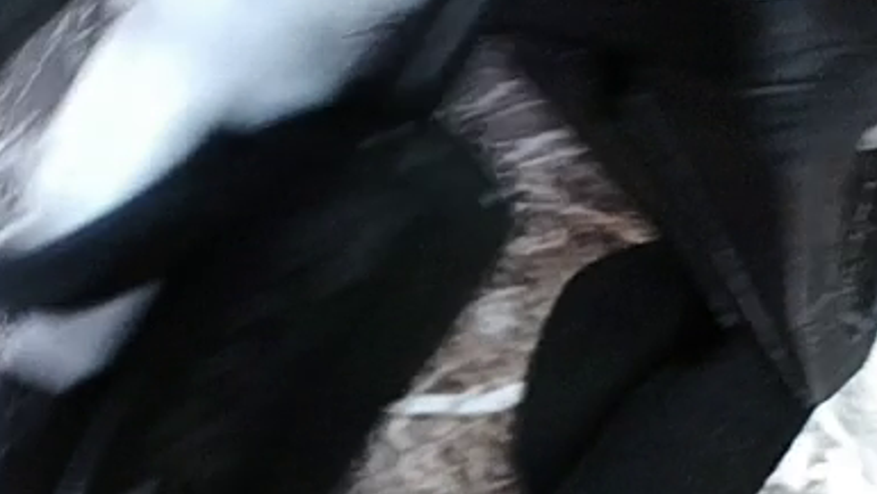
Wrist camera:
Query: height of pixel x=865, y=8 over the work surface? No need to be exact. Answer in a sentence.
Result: Its height is 89 mm.
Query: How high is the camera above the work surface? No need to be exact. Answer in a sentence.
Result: It's 147 mm up.
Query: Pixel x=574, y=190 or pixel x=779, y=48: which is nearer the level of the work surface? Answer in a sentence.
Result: Pixel x=574, y=190 is lower.
